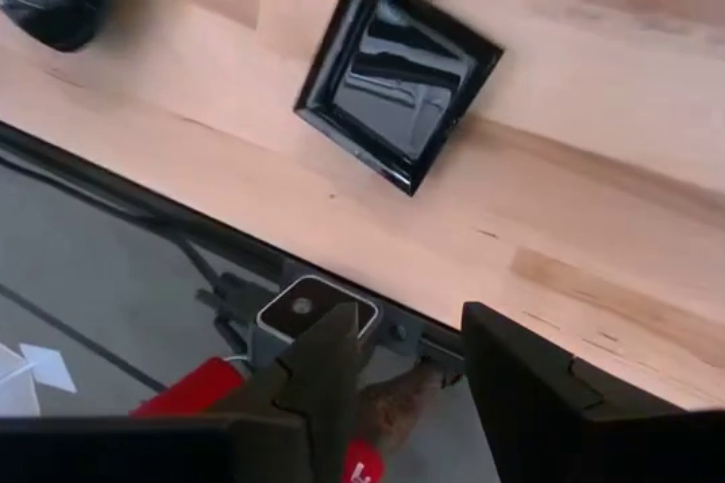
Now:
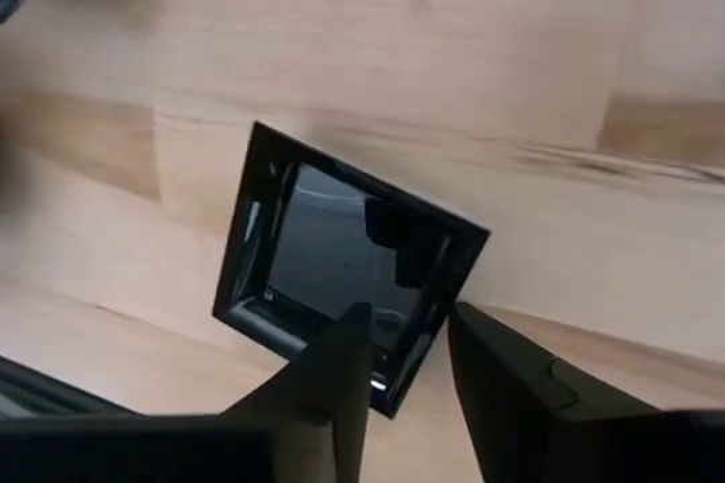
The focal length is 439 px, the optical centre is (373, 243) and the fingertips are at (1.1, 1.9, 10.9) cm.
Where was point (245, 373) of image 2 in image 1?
[302, 177]
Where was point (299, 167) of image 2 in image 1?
[378, 3]
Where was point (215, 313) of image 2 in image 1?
[295, 110]
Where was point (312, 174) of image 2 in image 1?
[385, 8]
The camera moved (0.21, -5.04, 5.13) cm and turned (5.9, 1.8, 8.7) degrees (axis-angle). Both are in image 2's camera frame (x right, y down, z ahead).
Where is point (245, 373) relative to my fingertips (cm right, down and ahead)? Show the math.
Same point in image 1: (302, 177)
Lens distortion: small
Without the rotation = (302, 177) rotated by (-5.9, -1.8, -8.7) degrees = (283, 235)
Parallax in y = 235 − 373 = -138 px
Pixels from centre = 235 − 243 = -8 px
Depth = (focal length × move down − pixels from centre × move ahead) / parallax = (439 × (-5.04) − (-8) × 5.13) / (-138) = (-2212.56 − (-41.04)) / (-138) = -2171.52 / (-138) = 15.7 cm
Right of the camera = (x − centre x) × depth / focal length = (245 − 373) × 15.7 / 439 = -4.6 cm
Down from the camera = (y − centre y) × depth / focal length = (373 − 243) × 15.7 / 439 = 4.6 cm
Offset = (right, down, depth) − fingertips = (-4.6, 4.6, 15.7) − (1.1, 1.9, 10.9) = (-5.7, 2.7, 4.8) cm
If I closed now, would that point be between the fingertips? no
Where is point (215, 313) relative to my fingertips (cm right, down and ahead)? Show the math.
Same point in image 1: (295, 110)
Lens distortion: small
Without the rotation = (295, 110) rotated by (-5.9, -1.8, -8.7) degrees = (267, 171)
Parallax in y = 171 − 313 = -142 px
Pixels from centre = 171 − 243 = -72 px
Depth = (focal length × move down − pixels from centre × move ahead) / parallax = (439 × (-5.04) − (-72) × 5.13) / (-142) = (-2212.56 − (-369.36)) / (-142) = -1843.2 / (-142) = 13.0 cm
Right of the camera = (x − centre x) × depth / focal length = (215 − 373) × 13.0 / 439 = -4.7 cm
Down from the camera = (y − centre y) × depth / focal length = (313 − 243) × 13.0 / 439 = 2.1 cm
Offset = (right, down, depth) − fingertips = (-4.7, 2.1, 13.0) − (1.1, 1.9, 10.9) = (-5.8, 0.2, 2.1) cm
If I closed now, would that point be between the fingertips? no
